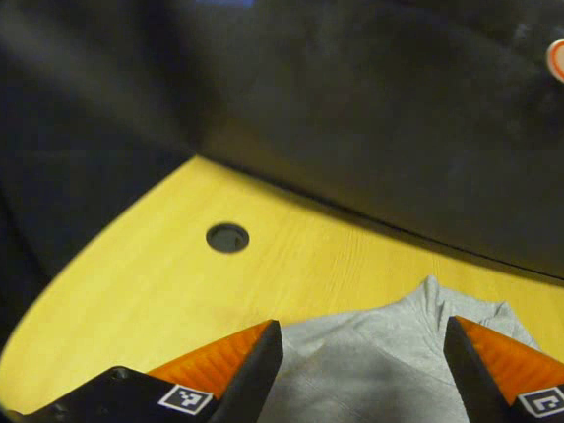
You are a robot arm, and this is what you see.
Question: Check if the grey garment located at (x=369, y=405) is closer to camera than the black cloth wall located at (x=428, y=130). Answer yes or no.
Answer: Yes.

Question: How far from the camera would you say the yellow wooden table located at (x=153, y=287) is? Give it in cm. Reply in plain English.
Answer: Relative to the camera, the yellow wooden table located at (x=153, y=287) sits at a depth of 31.6 cm.

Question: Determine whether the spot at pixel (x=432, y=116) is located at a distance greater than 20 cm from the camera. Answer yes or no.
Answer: Yes.

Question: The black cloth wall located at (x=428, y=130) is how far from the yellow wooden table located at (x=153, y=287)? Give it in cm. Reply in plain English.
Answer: The 3D distance between the yellow wooden table located at (x=153, y=287) and the black cloth wall located at (x=428, y=130) comes to 35.3 cm.

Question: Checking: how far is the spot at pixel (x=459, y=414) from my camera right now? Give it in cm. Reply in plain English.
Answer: Looking through the camera, the spot at pixel (x=459, y=414) is about 21.0 cm away.

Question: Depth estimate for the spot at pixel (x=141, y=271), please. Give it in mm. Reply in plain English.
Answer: In camera coordinates, the spot at pixel (x=141, y=271) has a depth of 330 mm.

